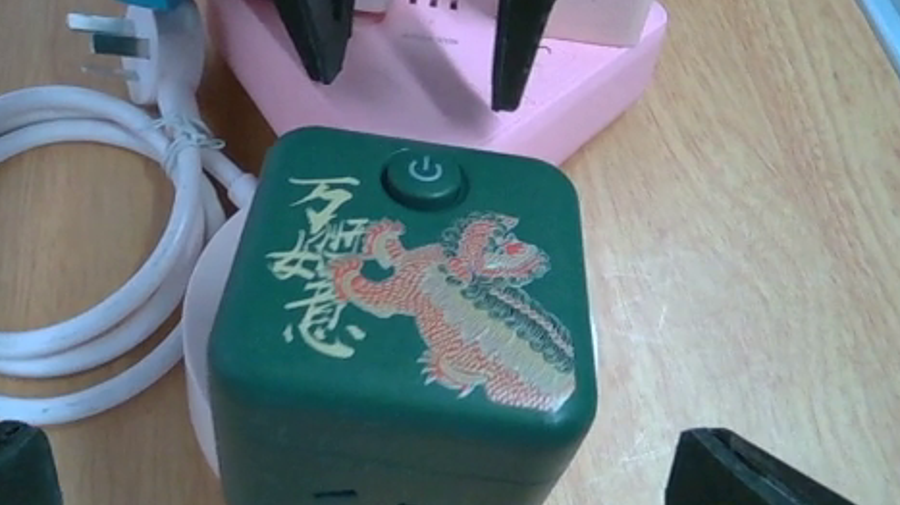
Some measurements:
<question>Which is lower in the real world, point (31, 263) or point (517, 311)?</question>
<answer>Point (31, 263).</answer>
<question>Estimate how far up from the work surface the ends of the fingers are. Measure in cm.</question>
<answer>11.3 centimetres.</answer>
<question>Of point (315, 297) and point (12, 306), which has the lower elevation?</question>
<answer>Point (12, 306).</answer>
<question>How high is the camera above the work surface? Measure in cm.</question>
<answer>21.3 centimetres.</answer>
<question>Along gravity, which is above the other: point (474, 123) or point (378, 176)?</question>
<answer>Point (378, 176).</answer>
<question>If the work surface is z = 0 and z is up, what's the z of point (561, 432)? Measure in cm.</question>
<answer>10.9 centimetres.</answer>
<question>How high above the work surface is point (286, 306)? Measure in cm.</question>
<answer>10.8 centimetres.</answer>
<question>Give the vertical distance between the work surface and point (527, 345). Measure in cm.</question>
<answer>10.8 centimetres.</answer>
